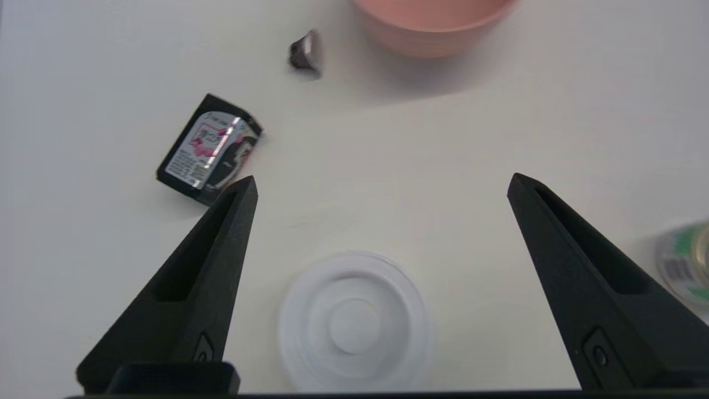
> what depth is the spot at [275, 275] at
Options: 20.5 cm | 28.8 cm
28.8 cm
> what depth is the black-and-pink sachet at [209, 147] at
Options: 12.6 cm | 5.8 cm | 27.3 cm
27.3 cm
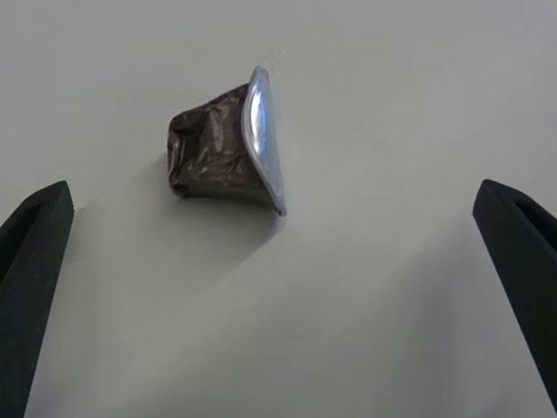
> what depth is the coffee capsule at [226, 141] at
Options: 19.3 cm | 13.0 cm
13.0 cm
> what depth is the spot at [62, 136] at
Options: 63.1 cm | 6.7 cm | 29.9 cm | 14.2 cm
14.2 cm
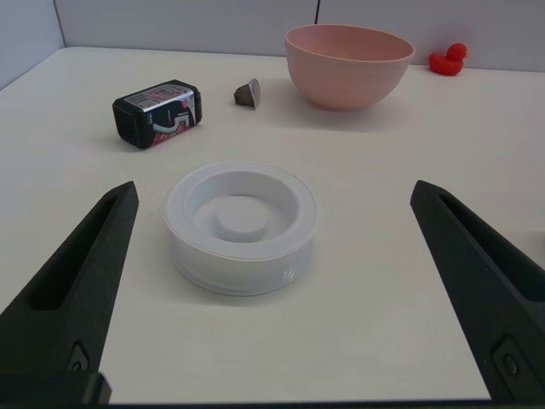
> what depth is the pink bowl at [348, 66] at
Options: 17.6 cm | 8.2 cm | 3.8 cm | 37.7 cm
37.7 cm
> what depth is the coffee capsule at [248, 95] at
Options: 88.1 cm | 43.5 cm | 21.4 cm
43.5 cm
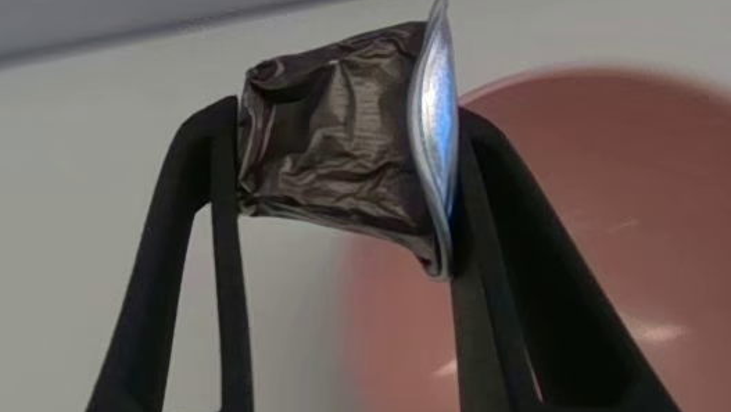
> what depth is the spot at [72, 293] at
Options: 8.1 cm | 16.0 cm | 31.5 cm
31.5 cm
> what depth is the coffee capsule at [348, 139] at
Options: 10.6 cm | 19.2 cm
10.6 cm
